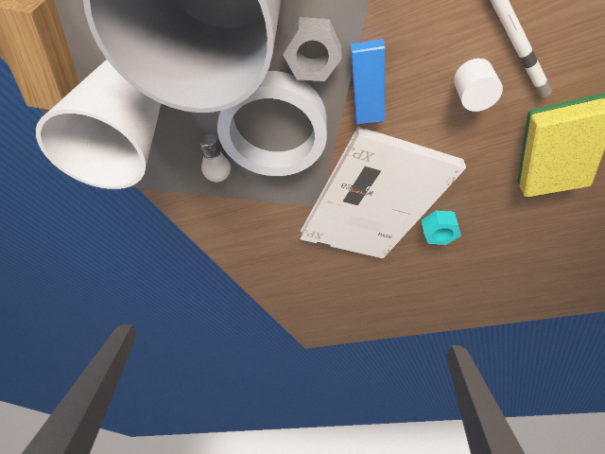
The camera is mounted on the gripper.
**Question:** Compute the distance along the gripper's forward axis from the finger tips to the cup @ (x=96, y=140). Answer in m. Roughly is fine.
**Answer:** Around 0.20 metres forward.

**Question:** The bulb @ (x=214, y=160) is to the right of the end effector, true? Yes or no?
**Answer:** no

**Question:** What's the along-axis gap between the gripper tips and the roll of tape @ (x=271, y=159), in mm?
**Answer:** Roughly 259 millimetres.

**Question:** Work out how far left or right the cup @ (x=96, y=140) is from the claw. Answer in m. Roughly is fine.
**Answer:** Looks like 0.17 metres left.

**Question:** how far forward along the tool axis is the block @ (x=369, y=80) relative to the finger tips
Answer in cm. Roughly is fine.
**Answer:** Estimated 24 centimetres.

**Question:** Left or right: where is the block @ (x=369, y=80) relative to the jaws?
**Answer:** My answer: right.

